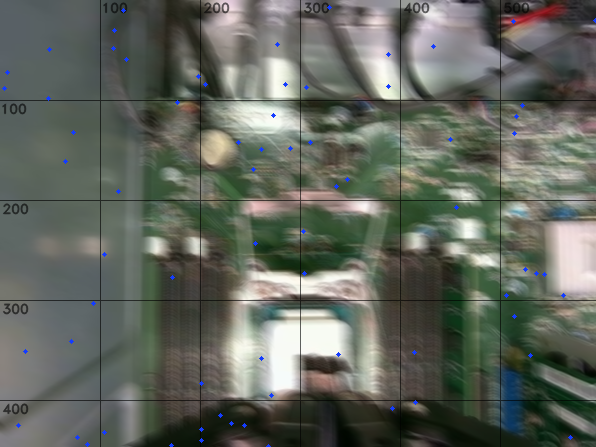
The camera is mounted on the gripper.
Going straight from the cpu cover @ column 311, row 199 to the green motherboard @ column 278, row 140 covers 2.8 inches.
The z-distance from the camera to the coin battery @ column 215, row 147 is 8.0 inches.
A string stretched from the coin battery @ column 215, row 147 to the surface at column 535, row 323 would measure 8.2 inches.
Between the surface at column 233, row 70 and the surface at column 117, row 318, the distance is 6.2 inches.
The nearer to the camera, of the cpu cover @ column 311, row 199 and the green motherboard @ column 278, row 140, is the cpu cover.
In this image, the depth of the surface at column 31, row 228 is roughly 4.7 inches.
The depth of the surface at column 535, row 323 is 8.3 inches.
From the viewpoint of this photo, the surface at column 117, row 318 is 7.1 inches away.
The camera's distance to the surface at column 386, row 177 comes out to 8.3 inches.
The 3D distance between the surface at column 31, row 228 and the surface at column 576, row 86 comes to 10.8 inches.
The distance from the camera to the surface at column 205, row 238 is 8.1 inches.
